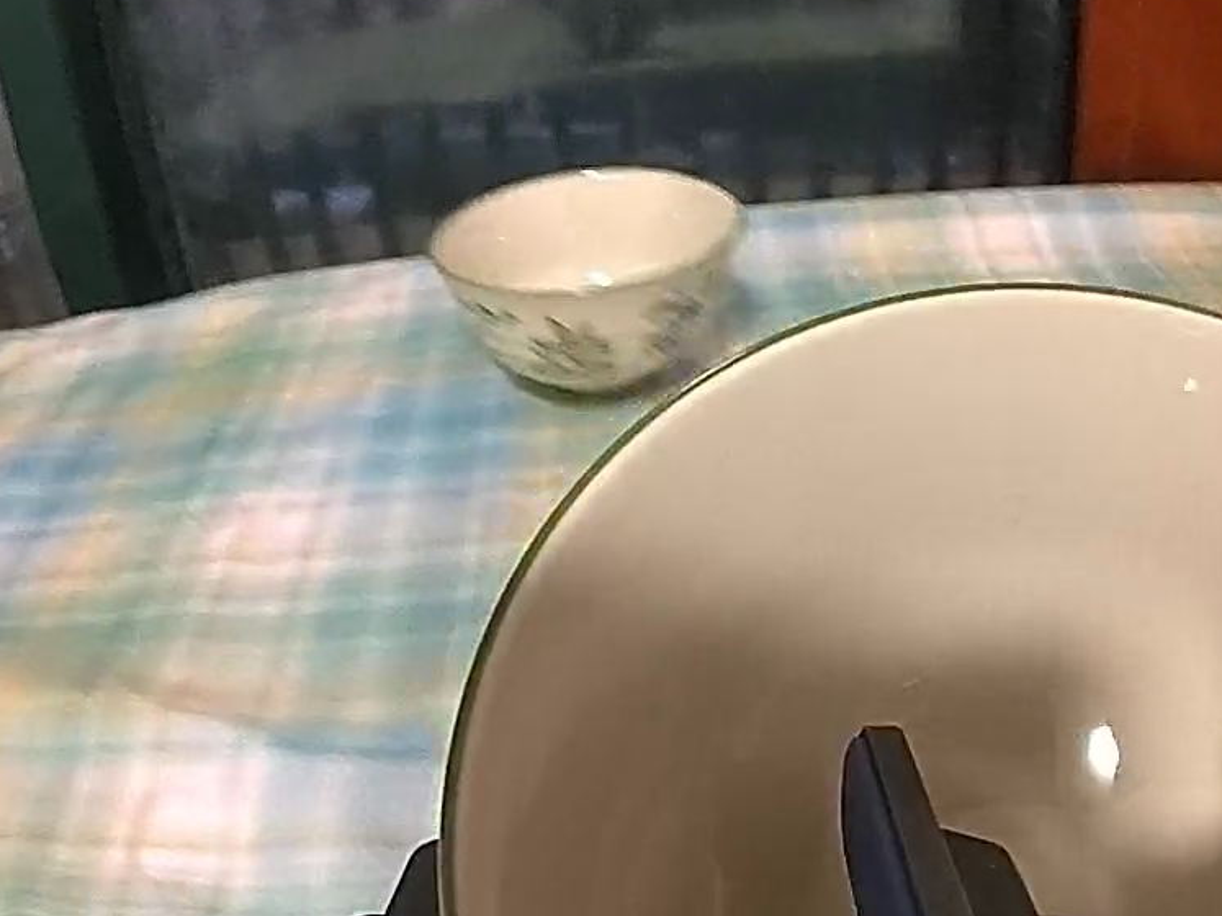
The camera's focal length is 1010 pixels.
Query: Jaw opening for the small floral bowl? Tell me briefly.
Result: The small floral bowl is roughly 10.4 centimeters across.
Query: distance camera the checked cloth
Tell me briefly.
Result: The distance between the lens and the checked cloth is 34.2 centimeters.
